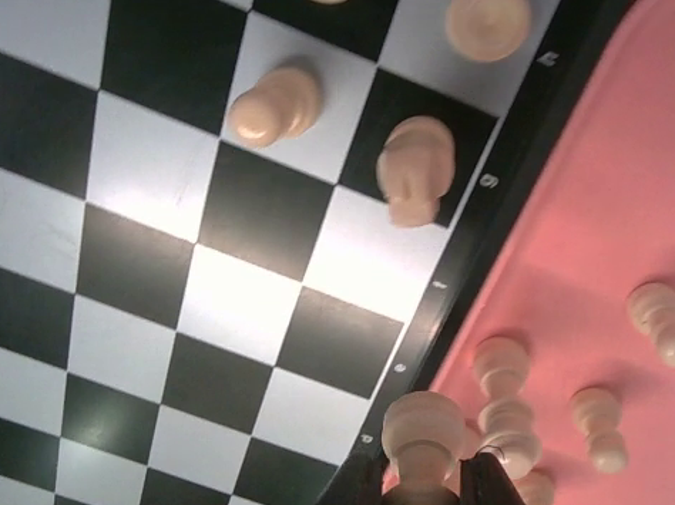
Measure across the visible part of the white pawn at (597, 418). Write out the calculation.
Physical span ≈ 2.8 cm
Edges: (593, 387), (606, 473)
Span in pixels = √((606 − 593)² + (473 − 387)²) = 87 px
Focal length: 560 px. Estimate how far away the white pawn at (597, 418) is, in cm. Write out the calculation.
Depth = focal length × physical span ÷ span in pixels = 560 × 2.8 ÷ 87 = 18.0 cm
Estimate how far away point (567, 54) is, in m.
0.127
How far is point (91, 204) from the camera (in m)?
0.153
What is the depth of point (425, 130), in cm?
12.8
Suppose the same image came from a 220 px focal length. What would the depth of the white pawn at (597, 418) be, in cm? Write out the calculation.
Depth = focal length × physical span ÷ span in pixels = 220 × 2.8 ÷ 87 = 7.1 cm
